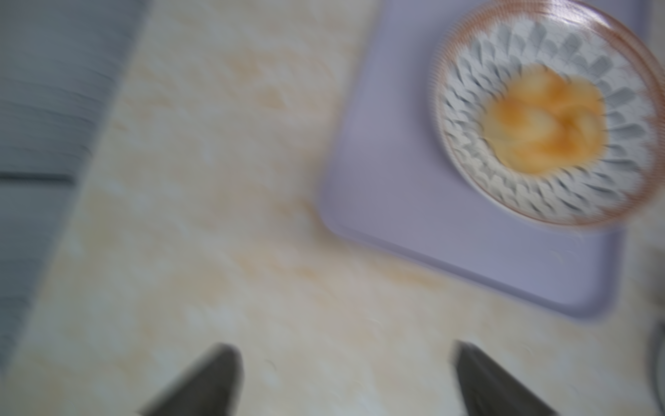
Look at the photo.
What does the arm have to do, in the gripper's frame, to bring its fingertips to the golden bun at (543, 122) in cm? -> right: 15.3 / up: 7.0 / forward: 12.3
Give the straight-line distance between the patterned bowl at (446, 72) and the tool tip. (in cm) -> 22.1
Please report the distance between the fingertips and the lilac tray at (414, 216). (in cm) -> 13.8
